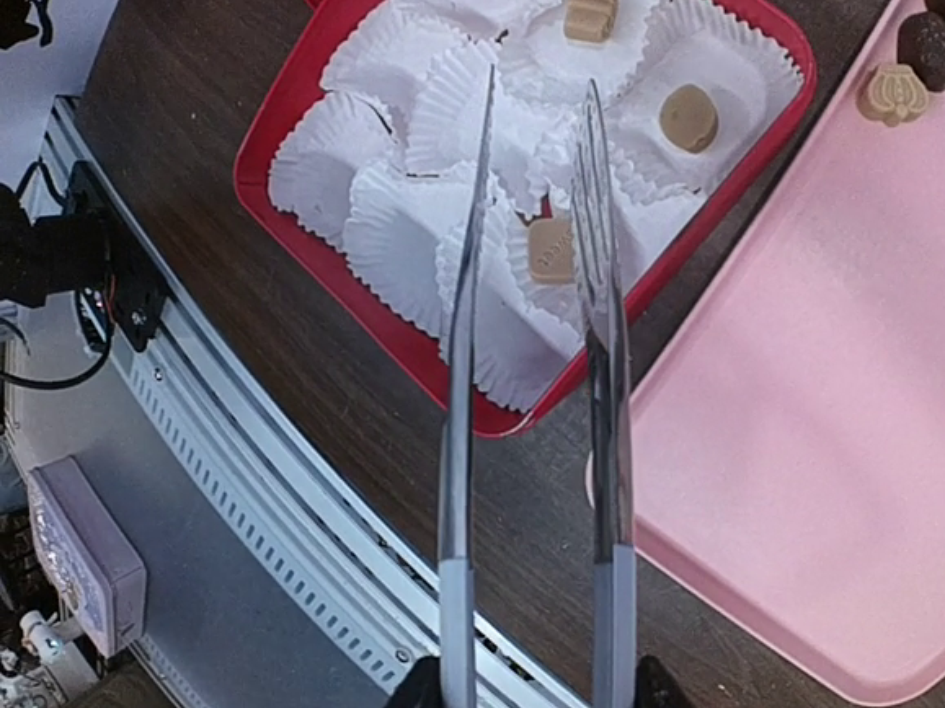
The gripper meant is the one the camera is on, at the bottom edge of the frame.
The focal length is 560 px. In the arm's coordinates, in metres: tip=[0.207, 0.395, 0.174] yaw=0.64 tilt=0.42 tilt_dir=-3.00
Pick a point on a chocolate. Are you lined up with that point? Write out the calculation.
Chocolate: at (934, 49)
Going straight down, the gripper lands at: (669, 436)
Gap right in the picture ≈ 0.110 m
Gap up in the picture ≈ 0.163 m
Picture right, in the arm's axes = (cos(yaw), sin(yaw)) = (cos(0.64), sin(0.64)) = (0.802, 0.597)
Picture up, in the arm's axes = (-sin(yaw), cos(yaw)) = (-0.597, 0.802)
Move = gap right · picture right + gap up · picture up = 0.110 · (0.802, 0.597) + 0.163 · (-0.597, 0.802) = (-0.009, 0.196) m
New position = tip + move = (0.207, 0.395) + (-0.009, 0.196) = (0.198, 0.591) m
Length of the move = √((-0.009)² + 0.196²) = 0.196 m
Lined up (within 0.02 m)? 0.196 ≥ 0.02, so no
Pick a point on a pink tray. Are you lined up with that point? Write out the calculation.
Pink tray: at (839, 416)
Going straight down, the gripper lands at: (669, 436)
Gap right in the picture ≈ 0.074 m
Gap up in the picture ≈ 0.014 m
Picture right, in the arm's axes = (cos(yaw), sin(yaw)) = (cos(0.64), sin(0.64)) = (0.802, 0.597)
Picture up, in the arm's axes = (-sin(yaw), cos(yaw)) = (-0.597, 0.802)
Move = gap right · picture right + gap up · picture up = 0.074 · (0.802, 0.597) + 0.014 · (-0.597, 0.802) = (0.051, 0.055) m
New position = tip + move = (0.207, 0.395) + (0.051, 0.055) = (0.258, 0.450) m
Length of the move = √(0.051² + 0.055²) = 0.075 m
Lined up (within 0.02 m)? 0.075 ≥ 0.02, so no
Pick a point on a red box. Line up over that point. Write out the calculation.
Red box: at (296, 93)
Going straight down, the gripper lands at: (669, 436)
Gap right in the picture ≈ -0.158 m
Gap up in the picture ≈ 0.160 m
Picture right, in the arm's axes = (cos(yaw), sin(yaw)) = (cos(0.64), sin(0.64)) = (0.802, 0.597)
Picture up, in the arm's axes = (-sin(yaw), cos(yaw)) = (-0.597, 0.802)
Move = gap right · picture right + gap up · picture up = -0.158 · (0.802, 0.597) + 0.160 · (-0.597, 0.802) = (-0.222, 0.034) m
New position = tip + move = (0.207, 0.395) + (-0.222, 0.034) = (-0.015, 0.429) m
Length of the move = √((-0.222)² + 0.034²) = 0.225 m
Lined up already (within 0.02 m)? 0.225 ≥ 0.02, so no
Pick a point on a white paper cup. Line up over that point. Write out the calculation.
White paper cup: at (343, 134)
Going straight down, the gripper lands at: (669, 436)
Gap right in the picture ≈ -0.153 m
Gap up in the picture ≈ 0.143 m
Picture right, in the arm's axes = (cos(yaw), sin(yaw)) = (cos(0.64), sin(0.64)) = (0.802, 0.597)
Picture up, in the arm's axes = (-sin(yaw), cos(yaw)) = (-0.597, 0.802)
Move = gap right · picture right + gap up · picture up = -0.153 · (0.802, 0.597) + 0.143 · (-0.597, 0.802) = (-0.208, 0.023) m
New position = tip + move = (0.207, 0.395) + (-0.208, 0.023) = (-0.001, 0.418) m
Length of the move = √((-0.208)² + 0.023²) = 0.209 m
Lined up already (within 0.02 m)? 0.209 ≥ 0.02, so no
